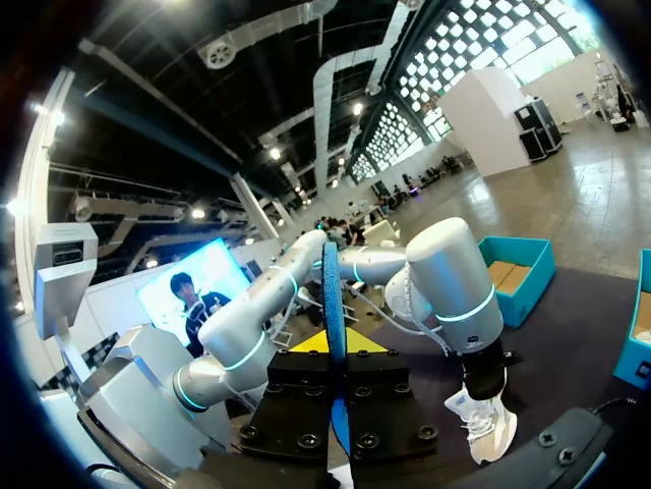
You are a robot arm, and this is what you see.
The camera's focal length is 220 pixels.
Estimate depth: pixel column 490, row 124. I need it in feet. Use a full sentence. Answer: The distance between the lens and pixel column 490, row 124 is 11.6 ft.
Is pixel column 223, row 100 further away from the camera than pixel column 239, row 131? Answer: no
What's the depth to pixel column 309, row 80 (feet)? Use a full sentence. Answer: The depth at pixel column 309, row 80 is 13.8 ft.
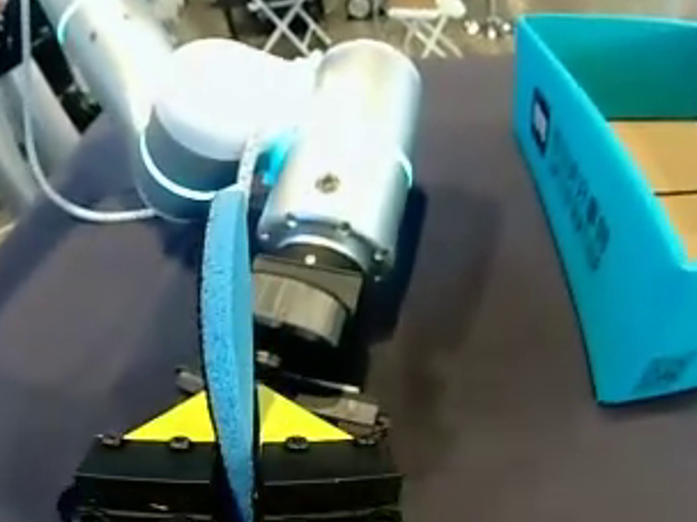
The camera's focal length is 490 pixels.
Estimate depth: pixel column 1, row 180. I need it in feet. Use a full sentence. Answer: The distance between the lens and pixel column 1, row 180 is 4.3 ft.
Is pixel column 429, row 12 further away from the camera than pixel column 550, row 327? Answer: yes
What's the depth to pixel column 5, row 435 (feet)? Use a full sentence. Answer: The depth at pixel column 5, row 435 is 1.0 ft.
